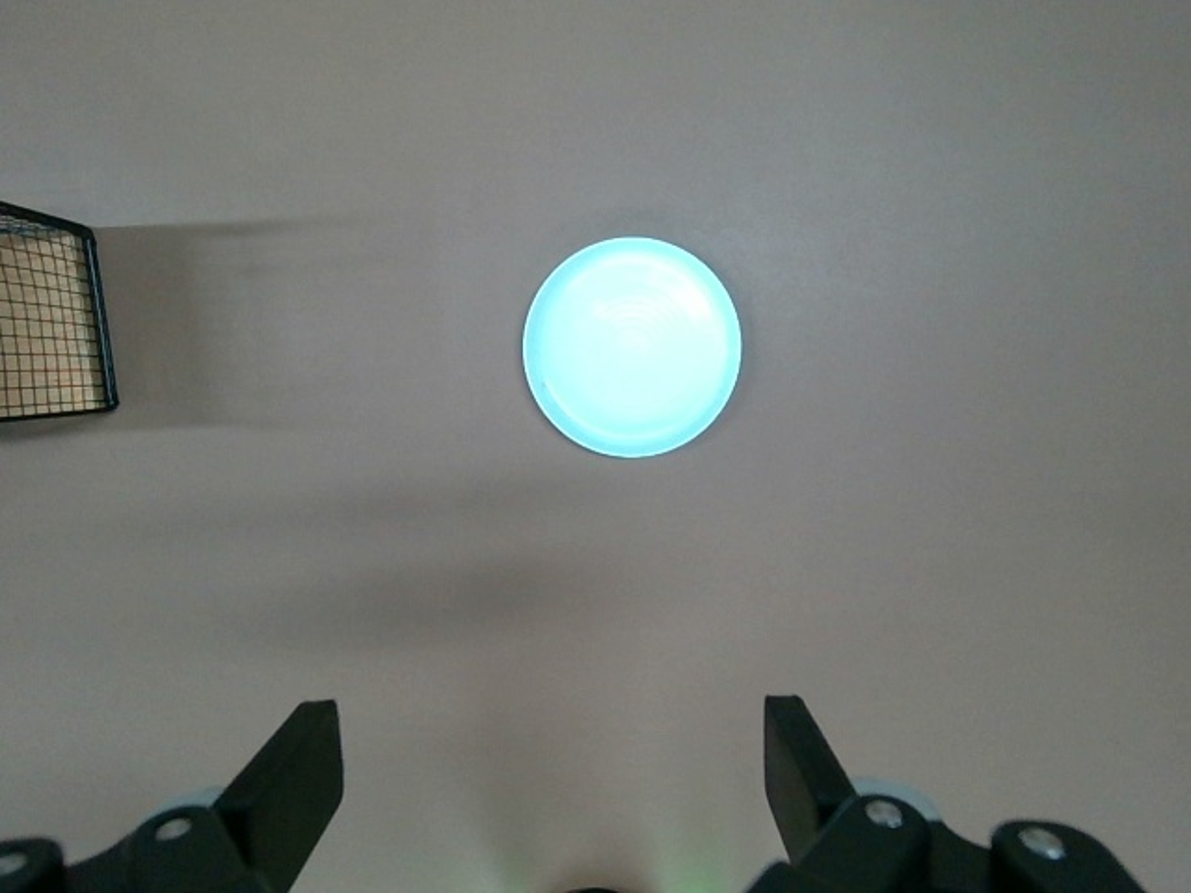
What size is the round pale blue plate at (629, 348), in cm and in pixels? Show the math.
Physical span ≈ 18.7 cm
Edges: (631, 239), (631, 456)
Apparent span = 456 − 239 = 217 px
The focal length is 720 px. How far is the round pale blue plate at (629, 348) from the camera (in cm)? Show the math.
Distance = focal length × physical span / apparent span = 720 × 18.7 / 217 = 62.0 cm
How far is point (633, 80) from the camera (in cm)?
59.7
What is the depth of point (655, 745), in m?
0.678
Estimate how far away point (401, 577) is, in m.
0.656
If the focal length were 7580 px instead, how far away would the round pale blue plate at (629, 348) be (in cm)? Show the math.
Distance = focal length × physical span / apparent span = 7580 × 18.7 / 217 = 653.2 cm
